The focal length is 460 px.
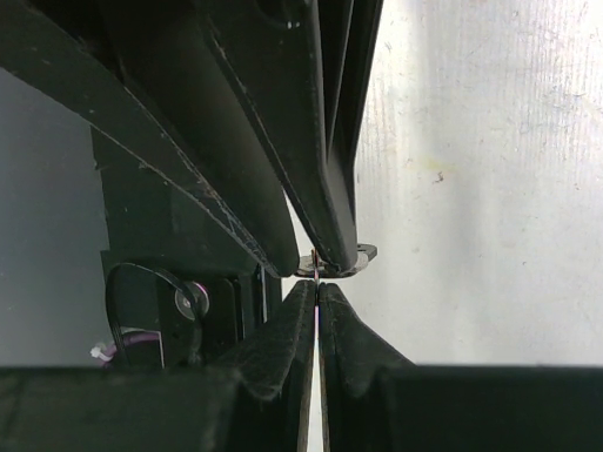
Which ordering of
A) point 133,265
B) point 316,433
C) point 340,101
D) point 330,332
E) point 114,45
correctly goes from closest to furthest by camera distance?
point 114,45 → point 330,332 → point 340,101 → point 316,433 → point 133,265

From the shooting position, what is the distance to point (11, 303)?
1.444 ft

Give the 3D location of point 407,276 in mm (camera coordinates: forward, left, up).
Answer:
(288, -67, -32)

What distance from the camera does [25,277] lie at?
0.43 metres

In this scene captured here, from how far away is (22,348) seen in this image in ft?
1.46

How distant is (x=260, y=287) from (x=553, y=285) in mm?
191

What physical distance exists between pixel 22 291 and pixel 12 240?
0.05m

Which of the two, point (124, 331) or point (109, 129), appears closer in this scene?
point (109, 129)

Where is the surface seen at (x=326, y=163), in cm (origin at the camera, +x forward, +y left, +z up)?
(9.9, -0.5, 1.3)

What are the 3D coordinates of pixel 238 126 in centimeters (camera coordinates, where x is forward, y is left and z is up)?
(11.2, 1.5, 2.4)

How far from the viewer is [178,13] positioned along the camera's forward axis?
0.294 feet

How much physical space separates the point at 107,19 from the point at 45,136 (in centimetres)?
36.0

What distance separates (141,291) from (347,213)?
0.944ft

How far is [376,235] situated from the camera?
29.1 cm

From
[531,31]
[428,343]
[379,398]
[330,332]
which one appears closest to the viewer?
[379,398]

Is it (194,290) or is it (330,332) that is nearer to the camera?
(330,332)

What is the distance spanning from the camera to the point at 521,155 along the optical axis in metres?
0.25

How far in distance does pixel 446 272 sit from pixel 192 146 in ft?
0.72

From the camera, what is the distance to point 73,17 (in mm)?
72

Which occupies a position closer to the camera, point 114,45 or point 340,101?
point 114,45

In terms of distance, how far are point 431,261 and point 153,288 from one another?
0.701 ft

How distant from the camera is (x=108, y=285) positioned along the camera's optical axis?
0.38m

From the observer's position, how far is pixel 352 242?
0.13 m
